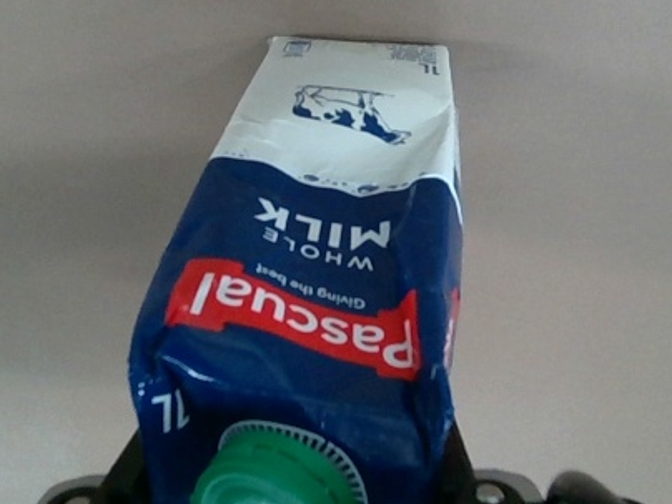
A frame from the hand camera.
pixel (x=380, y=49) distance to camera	26.0 centimeters
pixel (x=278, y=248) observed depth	15.1 centimeters
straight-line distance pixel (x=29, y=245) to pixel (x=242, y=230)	23.2 centimeters
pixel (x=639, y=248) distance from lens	31.6 centimeters
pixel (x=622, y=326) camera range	34.1 centimeters
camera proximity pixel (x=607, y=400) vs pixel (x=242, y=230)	Pixel (x=242, y=230)
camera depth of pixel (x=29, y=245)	34.0 centimeters
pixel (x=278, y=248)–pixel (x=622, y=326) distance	25.5 centimeters
